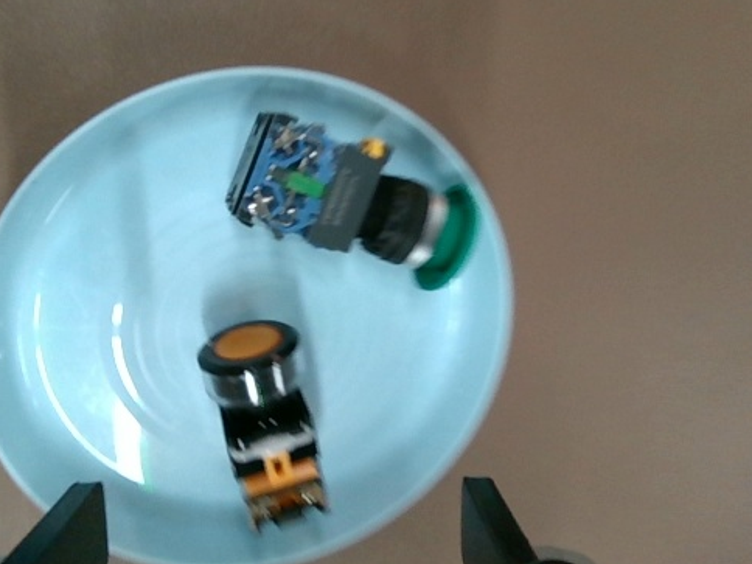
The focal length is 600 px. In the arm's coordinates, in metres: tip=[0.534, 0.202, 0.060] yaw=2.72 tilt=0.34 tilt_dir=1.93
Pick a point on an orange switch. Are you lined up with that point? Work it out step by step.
Orange switch: pixel (255, 423)
Spot straight below the gripper: (264, 414)
Offset right in the picture ≈ -0.003 m
Offset up in the picture ≈ -0.003 m
Picture right, in the arm's axes = (cos(yaw), sin(yaw)) = (cos(2.72), sin(2.72)) = (-0.912, 0.409)
Picture up, in the arm's axes = (-sin(yaw), cos(yaw)) = (-0.409, -0.912)
Move = offset right · picture right + offset up · picture up = -0.003 · (-0.912, 0.409) + (-0.003) · (-0.409, -0.912) = (0.004, 0.002) m
Target = tip + move = (0.534, 0.202) + (0.004, 0.002) = (0.538, 0.204) m
Distance to move = √(0.004² + 0.002²) = 0.004 m
Lined up (within 0.02 m)? 0.004 < 0.02, so yes
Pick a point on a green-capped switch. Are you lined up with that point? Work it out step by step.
Green-capped switch: pixel (351, 202)
Spot straight below the gripper: (264, 414)
Offset right in the picture ≈ 0.030 m
Offset up in the picture ≈ 0.070 m
Picture right, in the arm's axes = (cos(yaw), sin(yaw)) = (cos(2.72), sin(2.72)) = (-0.912, 0.409)
Picture up, in the arm's axes = (-sin(yaw), cos(yaw)) = (-0.409, -0.912)
Move = offset right · picture right + offset up · picture up = 0.030 · (-0.912, 0.409) + 0.070 · (-0.409, -0.912) = (-0.056, -0.052) m
Target = tip + move = (0.534, 0.202) + (-0.056, -0.052) = (0.478, 0.150) m
Distance to move = √((-0.056)² + (-0.052)²) = 0.076 m
Lined up (within 0.02 m)? 0.076 ≥ 0.02, so no
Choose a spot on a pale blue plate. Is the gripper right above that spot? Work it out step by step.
Pale blue plate: pixel (56, 306)
Spot straight below the gripper: (264, 414)
Offset right in the picture ≈ -0.064 m
Offset up in the picture ≈ 0.036 m
Picture right, in the arm's axes = (cos(yaw), sin(yaw)) = (cos(2.72), sin(2.72)) = (-0.912, 0.409)
Picture up, in the arm's axes = (-sin(yaw), cos(yaw)) = (-0.409, -0.912)
Move = offset right · picture right + offset up · picture up = -0.064 · (-0.912, 0.409) + 0.036 · (-0.409, -0.912) = (0.044, -0.059) m
Target = tip + move = (0.534, 0.202) + (0.044, -0.059) = (0.578, 0.143) m
Distance to move = √(0.044² + (-0.059)²) = 0.074 m
Lined up (within 0.02 m)? 0.074 ≥ 0.02, so no
